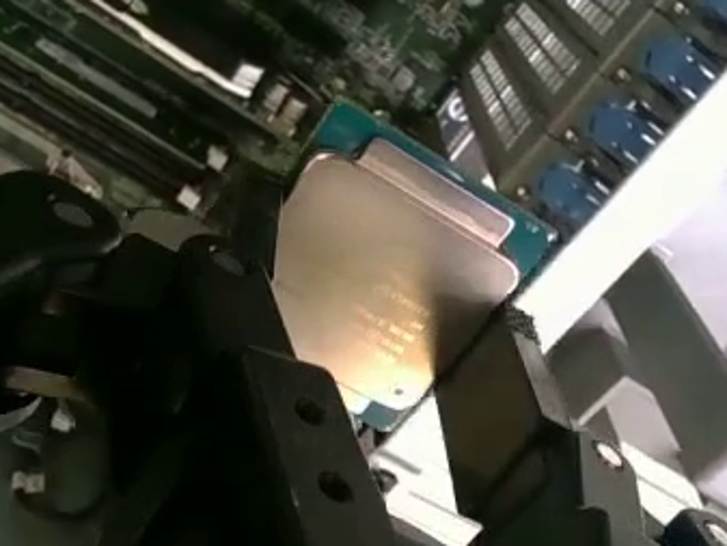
the cpu located at column 385, row 279 distance from lens: 0.15 m.
more distant of the point at column 95, row 134 / the point at column 514, row 309: The point at column 95, row 134.
camera-to-point at column 346, row 128 distance: 0.13 m.
camera range to the point at column 70, row 335: 0.10 m.
